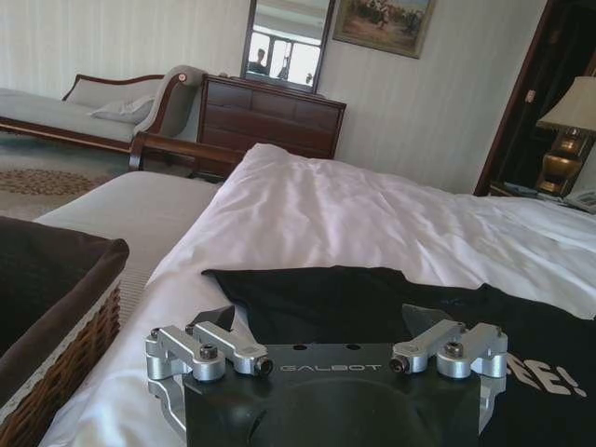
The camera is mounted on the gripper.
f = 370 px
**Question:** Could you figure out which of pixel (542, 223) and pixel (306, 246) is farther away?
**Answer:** Pixel (542, 223).

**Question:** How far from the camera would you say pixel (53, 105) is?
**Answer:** ~2.77 m.

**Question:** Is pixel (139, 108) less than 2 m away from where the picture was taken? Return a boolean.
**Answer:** False

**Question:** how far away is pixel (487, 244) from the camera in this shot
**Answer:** ~0.94 m.

